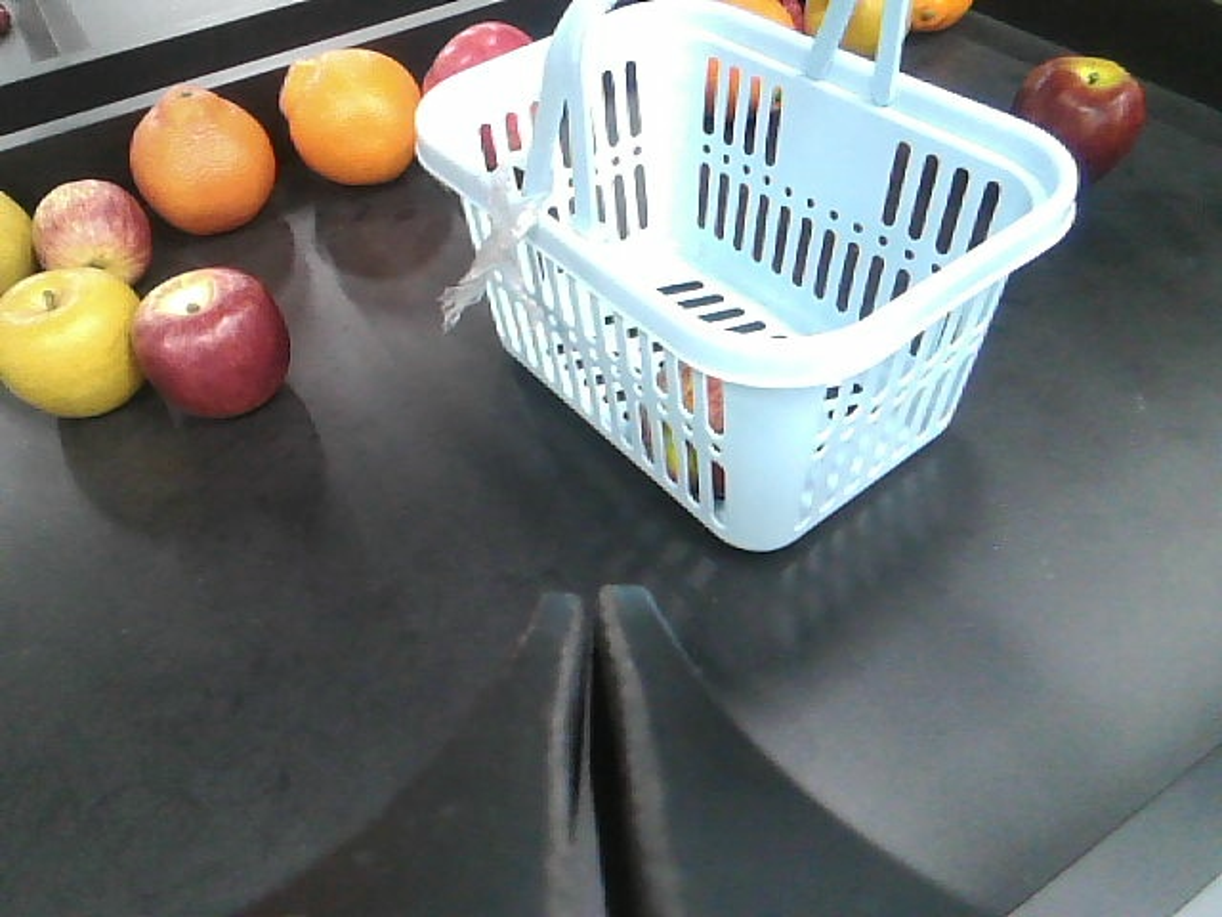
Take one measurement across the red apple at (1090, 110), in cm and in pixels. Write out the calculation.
Real span: about 7.5 cm
Opposite edges: (1042, 64), (1128, 148)
Span in pixels = sqrt((1128 - 1042)^2 + (148 - 64)^2) = 120 px
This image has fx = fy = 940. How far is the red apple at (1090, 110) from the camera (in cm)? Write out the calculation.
Distance from the camera = focal length * real span / span in pixels = 940 * 7.5 / 120 = 58.8 cm
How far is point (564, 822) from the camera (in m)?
0.07
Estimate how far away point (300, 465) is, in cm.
51.1
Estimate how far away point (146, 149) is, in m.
0.63
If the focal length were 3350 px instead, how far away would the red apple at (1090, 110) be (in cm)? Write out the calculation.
Distance from the camera = focal length * real span / span in pixels = 3350 * 7.5 / 120 = 209.4 cm
